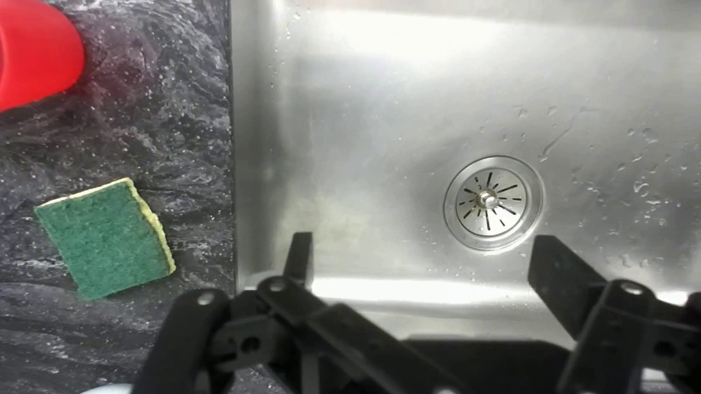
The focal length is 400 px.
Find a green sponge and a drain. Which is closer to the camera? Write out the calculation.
Green sponge: at (101, 223), depth ~ 29.1 cm
Drain: at (493, 204), depth ~ 46.0 cm
Compare the depths: 29.1 < 46.0
Closer: green sponge
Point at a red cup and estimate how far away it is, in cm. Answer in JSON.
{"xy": [42, 52], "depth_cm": 22.0}
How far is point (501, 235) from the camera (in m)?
0.472
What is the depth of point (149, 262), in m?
0.304
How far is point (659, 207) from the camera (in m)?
0.460
